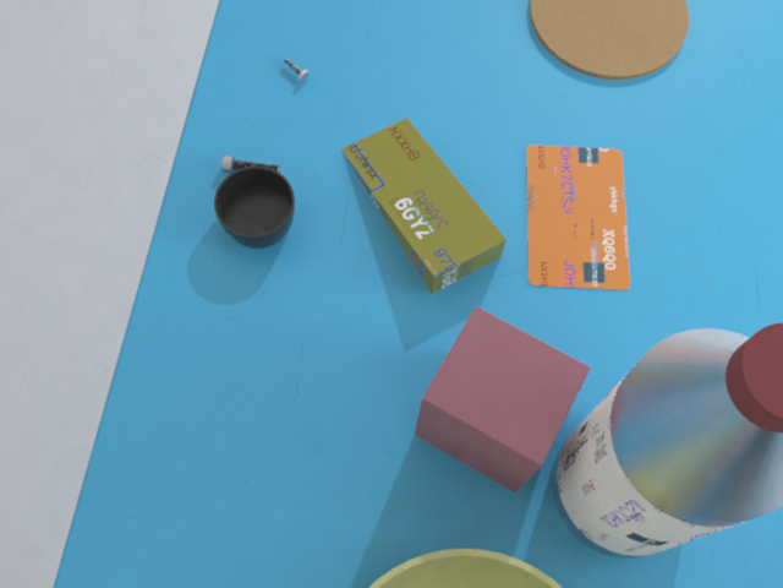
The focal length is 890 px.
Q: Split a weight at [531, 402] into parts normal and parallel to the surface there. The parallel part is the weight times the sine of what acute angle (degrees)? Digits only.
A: 0
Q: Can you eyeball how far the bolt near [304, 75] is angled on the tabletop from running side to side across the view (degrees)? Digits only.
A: 45
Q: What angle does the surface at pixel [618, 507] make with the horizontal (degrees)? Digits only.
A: 90
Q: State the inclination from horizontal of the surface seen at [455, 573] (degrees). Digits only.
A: 53
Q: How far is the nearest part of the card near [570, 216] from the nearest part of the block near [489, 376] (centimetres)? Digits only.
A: 5.3
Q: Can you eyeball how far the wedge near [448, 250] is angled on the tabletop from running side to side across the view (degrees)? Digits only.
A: 60
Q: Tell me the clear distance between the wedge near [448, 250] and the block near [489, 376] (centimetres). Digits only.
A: 3.6
